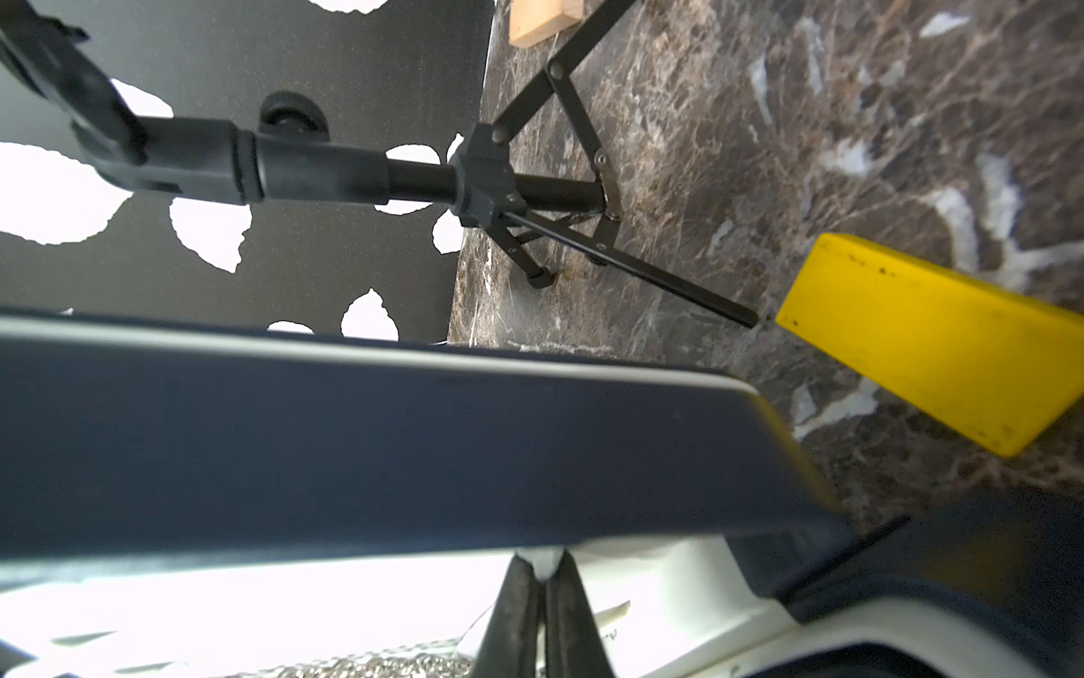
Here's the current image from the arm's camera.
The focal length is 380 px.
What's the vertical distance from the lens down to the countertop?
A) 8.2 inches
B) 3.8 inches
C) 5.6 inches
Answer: C)
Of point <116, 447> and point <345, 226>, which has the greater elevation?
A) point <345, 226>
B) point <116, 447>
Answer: B)
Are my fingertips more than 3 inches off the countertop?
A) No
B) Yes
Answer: B)
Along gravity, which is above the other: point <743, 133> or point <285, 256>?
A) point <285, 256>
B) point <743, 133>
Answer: A)
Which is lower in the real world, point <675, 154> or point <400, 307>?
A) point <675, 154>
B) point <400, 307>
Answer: A)
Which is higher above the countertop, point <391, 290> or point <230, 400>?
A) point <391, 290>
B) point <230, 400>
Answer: B)
